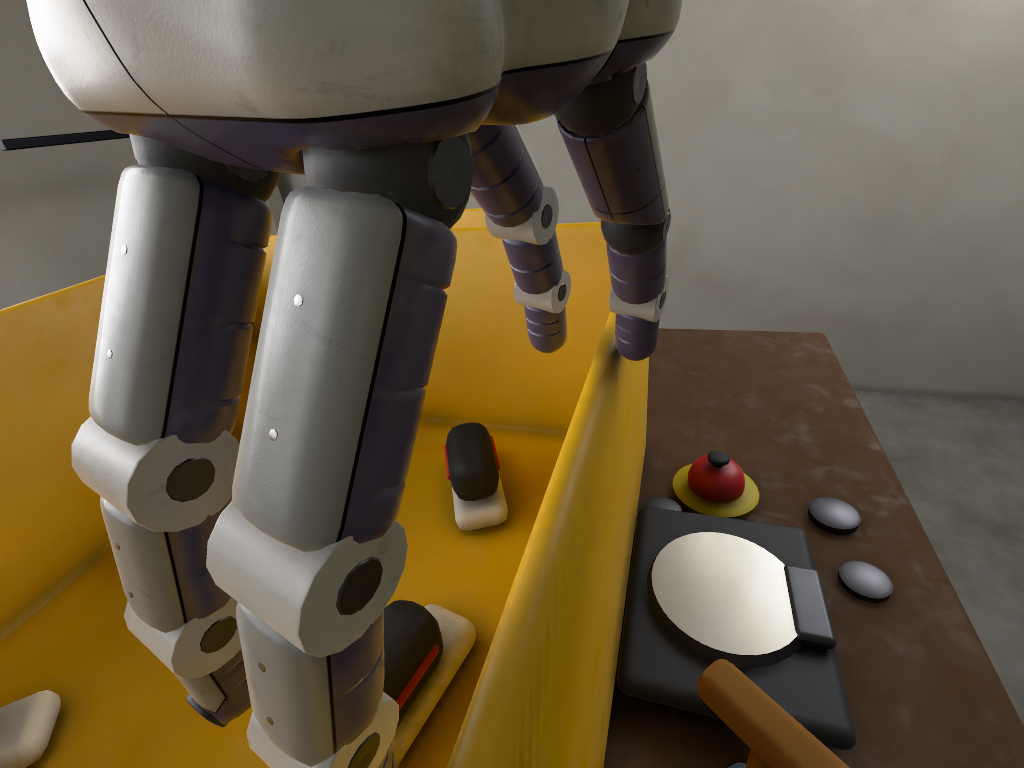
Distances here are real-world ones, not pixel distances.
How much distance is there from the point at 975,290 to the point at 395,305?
2.515m

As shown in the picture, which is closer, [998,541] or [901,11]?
[998,541]

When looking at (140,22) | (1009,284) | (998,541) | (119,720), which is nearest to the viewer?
(140,22)

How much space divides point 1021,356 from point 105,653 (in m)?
2.813

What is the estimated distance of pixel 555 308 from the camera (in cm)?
28.7

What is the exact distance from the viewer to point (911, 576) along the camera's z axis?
0.505 meters

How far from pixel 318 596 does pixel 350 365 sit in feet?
0.137

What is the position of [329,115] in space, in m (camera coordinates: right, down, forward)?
(-0.026, -0.038, 0.069)

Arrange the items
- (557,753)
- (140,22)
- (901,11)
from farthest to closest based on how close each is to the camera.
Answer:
(901,11) > (557,753) > (140,22)

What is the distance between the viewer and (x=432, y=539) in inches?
23.66

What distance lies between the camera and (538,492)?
2.140 feet

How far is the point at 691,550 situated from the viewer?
0.509m

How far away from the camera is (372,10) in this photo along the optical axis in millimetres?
64

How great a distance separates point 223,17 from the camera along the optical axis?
0.064 meters

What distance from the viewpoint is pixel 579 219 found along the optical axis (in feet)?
7.053

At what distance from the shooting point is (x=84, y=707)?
18.33 inches

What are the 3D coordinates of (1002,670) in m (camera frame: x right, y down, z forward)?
(1.145, 0.669, 1.141)

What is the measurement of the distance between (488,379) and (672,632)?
426mm

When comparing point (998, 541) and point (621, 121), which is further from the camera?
point (998, 541)

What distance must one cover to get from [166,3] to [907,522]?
0.738 meters

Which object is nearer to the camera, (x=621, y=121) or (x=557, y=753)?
(x=621, y=121)

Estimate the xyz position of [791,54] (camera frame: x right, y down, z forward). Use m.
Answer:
(0.949, -1.119, 1.659)

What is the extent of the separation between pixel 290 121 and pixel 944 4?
226.2cm
